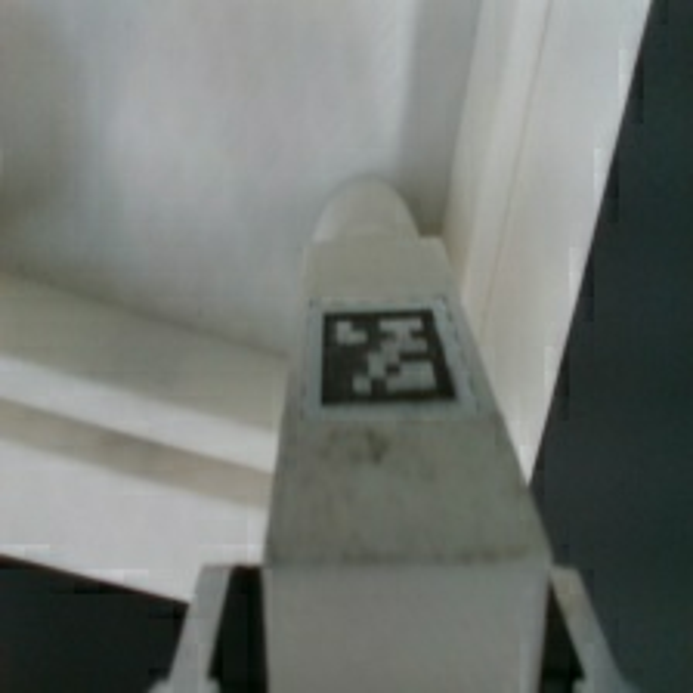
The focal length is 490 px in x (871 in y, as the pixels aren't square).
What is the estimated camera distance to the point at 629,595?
0.175m

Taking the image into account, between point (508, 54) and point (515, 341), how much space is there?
0.122 ft

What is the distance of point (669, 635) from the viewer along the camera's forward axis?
7.10 inches

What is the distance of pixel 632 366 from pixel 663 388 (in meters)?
0.012

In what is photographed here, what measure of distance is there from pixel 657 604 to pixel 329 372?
0.525ft

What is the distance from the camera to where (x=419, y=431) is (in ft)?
0.217

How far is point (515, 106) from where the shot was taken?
103mm

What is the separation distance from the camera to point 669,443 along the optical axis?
16.0 cm

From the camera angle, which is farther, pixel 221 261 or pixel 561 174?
pixel 221 261

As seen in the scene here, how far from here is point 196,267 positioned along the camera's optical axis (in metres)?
0.133

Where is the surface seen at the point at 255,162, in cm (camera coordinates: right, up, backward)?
(-2.5, 2.6, -12.8)

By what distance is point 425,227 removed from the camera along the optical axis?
13.4cm

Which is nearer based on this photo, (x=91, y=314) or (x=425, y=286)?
(x=425, y=286)

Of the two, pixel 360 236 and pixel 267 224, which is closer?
pixel 360 236

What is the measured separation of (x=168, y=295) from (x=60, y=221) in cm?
2.9

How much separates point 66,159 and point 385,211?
0.269ft

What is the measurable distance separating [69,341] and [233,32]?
5.9cm

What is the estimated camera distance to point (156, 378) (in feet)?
0.392

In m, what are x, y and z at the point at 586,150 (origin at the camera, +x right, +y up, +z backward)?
(0.050, 0.023, -0.106)

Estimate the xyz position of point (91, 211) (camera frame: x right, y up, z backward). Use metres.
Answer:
(-0.068, 0.019, -0.129)

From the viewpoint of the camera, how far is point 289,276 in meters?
0.135
